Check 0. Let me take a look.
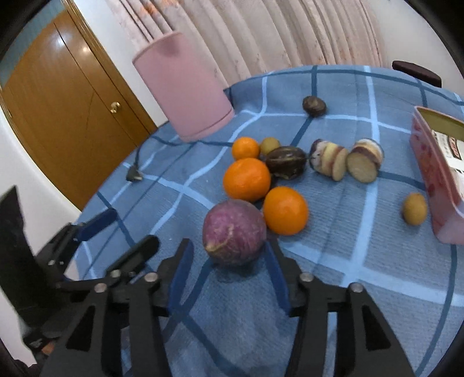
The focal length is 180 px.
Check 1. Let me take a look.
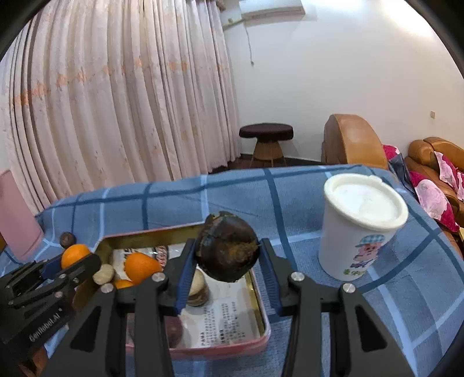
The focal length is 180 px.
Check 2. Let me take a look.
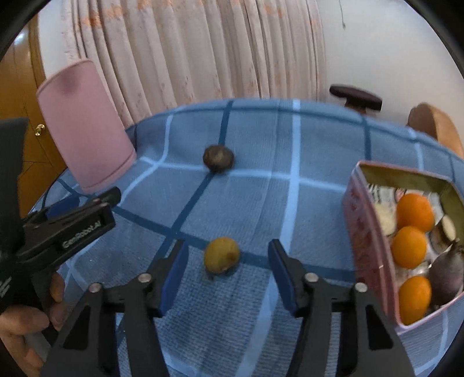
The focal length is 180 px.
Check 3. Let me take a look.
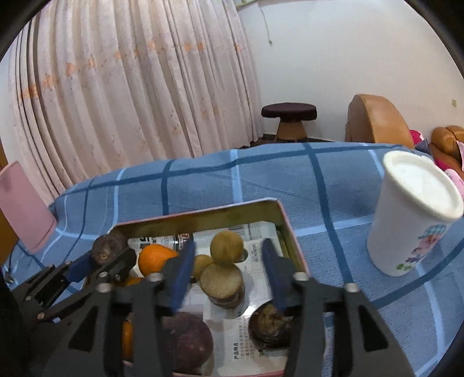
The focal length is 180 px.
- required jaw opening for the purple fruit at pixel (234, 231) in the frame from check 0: 4.3 cm
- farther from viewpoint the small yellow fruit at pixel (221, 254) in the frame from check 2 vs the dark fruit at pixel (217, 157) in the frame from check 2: the dark fruit
